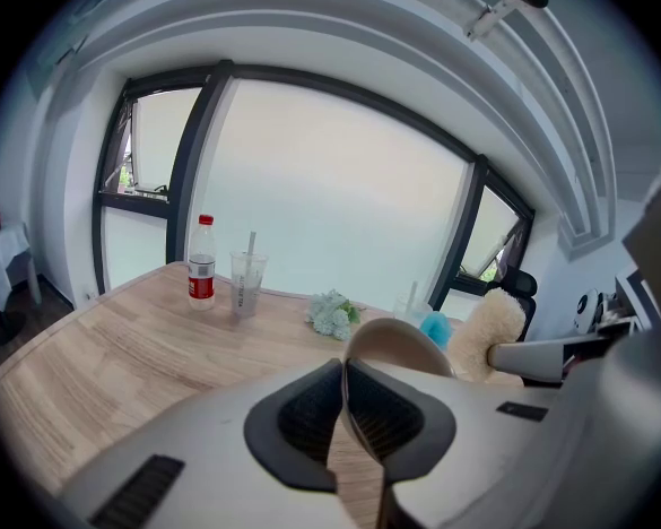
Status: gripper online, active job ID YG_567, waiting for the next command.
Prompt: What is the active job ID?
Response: YG_567

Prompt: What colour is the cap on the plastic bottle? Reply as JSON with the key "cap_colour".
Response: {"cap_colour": "red"}

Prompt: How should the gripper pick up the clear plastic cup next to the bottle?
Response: Grip its sides gently and keep it upright, since thin plastic can crush and the straw may tip it.

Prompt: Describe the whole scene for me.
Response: A gripper is over a wooden table beside a wide, dark-framed window with frosted-looking panes. A plastic bottle, clear cups with straws and some artificial-looking flowers are on the table. The jaws are at a beige, round-rimmed item, and a fluffy cream object is off to the right.

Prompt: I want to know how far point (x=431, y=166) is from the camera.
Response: 856 millimetres.

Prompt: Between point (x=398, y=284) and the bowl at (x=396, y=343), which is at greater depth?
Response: Point (x=398, y=284) is more distant.

